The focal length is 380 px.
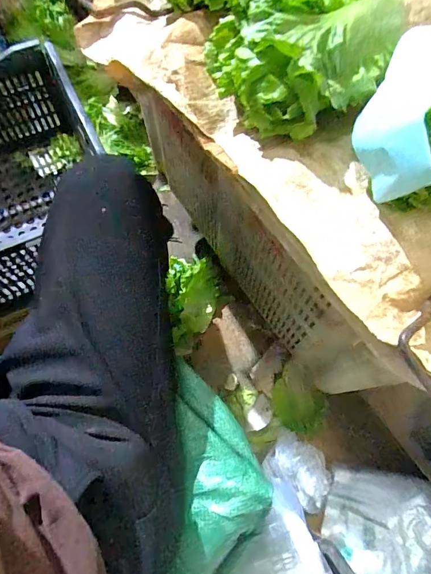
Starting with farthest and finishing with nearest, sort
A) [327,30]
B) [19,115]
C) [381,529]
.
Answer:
[19,115] → [381,529] → [327,30]

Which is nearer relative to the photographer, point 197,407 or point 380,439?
point 197,407

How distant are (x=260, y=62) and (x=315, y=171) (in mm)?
111

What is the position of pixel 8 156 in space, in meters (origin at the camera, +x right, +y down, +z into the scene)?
(-0.465, -0.294, 0.841)

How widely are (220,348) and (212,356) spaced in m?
0.024

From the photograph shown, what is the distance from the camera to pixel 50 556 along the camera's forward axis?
0.255 m

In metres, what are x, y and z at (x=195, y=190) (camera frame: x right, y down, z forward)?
(-0.031, -0.151, 0.585)

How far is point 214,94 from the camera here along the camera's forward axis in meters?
0.413

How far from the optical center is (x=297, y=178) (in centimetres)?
35.4

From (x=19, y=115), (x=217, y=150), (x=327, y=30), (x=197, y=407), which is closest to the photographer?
(x=327, y=30)

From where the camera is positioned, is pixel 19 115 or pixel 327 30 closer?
pixel 327 30

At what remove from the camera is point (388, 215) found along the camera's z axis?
1.155 ft

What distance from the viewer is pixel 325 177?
14.19 inches

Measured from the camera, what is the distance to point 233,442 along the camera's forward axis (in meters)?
0.450

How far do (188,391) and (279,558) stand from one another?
237 millimetres

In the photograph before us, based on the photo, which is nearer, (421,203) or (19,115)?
(421,203)

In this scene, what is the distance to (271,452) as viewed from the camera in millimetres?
735

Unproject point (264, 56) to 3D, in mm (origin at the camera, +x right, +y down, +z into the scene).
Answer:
(44, -208, 334)

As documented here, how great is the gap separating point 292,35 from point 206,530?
18.93 inches

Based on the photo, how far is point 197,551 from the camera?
1.282 ft

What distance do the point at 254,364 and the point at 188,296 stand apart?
0.202 meters

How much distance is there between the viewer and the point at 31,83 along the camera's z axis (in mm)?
755

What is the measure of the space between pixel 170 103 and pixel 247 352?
558 mm
